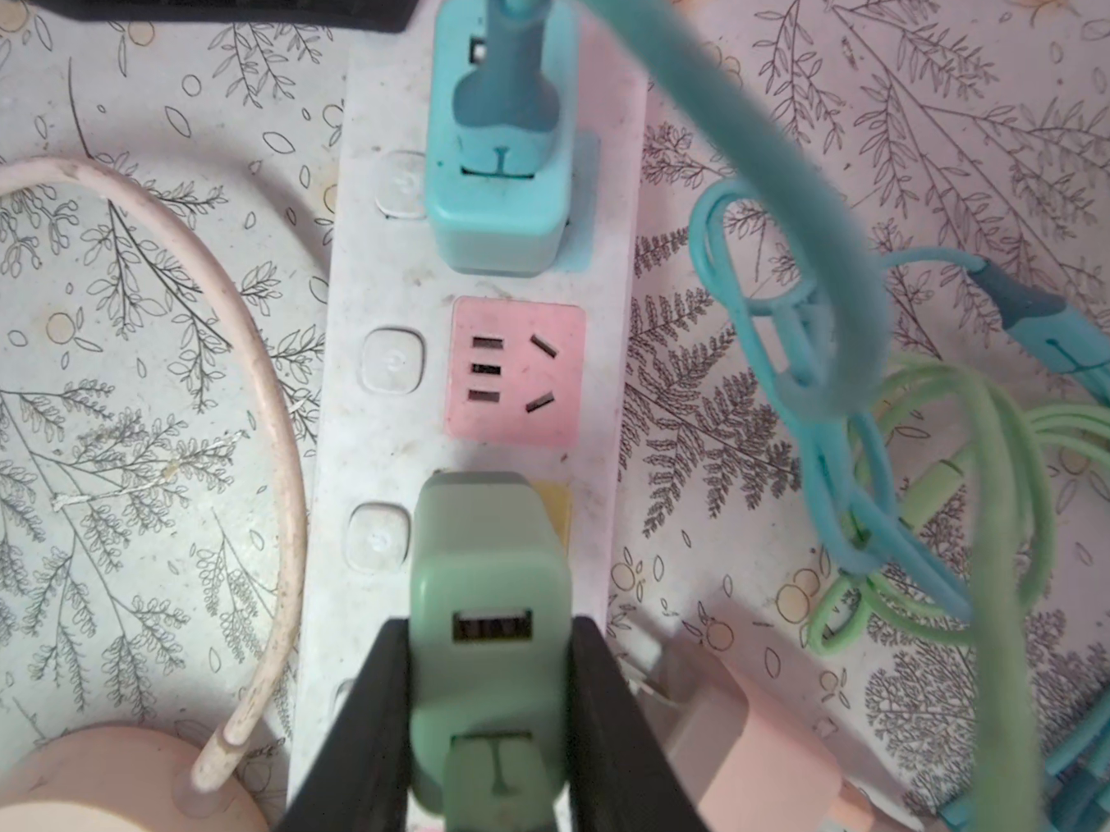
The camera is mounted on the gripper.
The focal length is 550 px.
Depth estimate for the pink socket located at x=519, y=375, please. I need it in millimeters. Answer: approximately 140 millimeters
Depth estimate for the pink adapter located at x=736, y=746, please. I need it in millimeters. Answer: approximately 143 millimeters
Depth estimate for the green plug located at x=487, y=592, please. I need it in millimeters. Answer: approximately 81 millimeters
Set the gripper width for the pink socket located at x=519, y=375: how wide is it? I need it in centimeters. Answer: approximately 3.4 centimeters
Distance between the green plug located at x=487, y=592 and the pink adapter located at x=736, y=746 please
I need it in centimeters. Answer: approximately 10.9 centimeters
